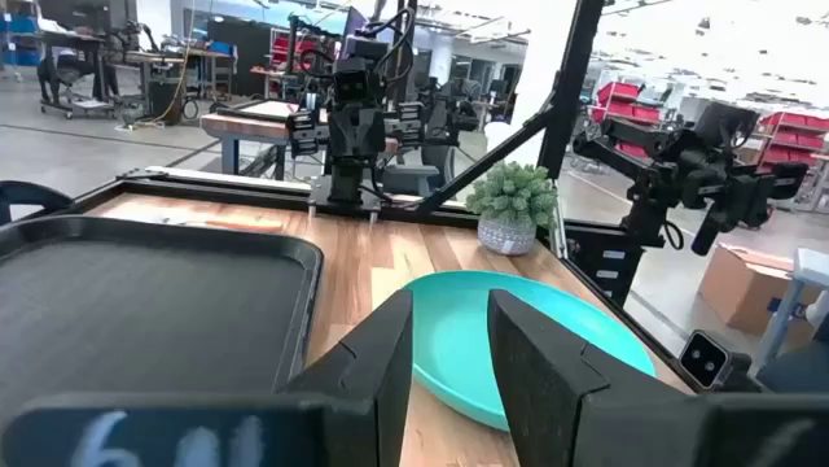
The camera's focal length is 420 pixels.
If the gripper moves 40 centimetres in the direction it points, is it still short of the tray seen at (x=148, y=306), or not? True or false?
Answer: False
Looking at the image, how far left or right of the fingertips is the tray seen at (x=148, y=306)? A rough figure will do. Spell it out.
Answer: Twenty-seven centimetres to the left
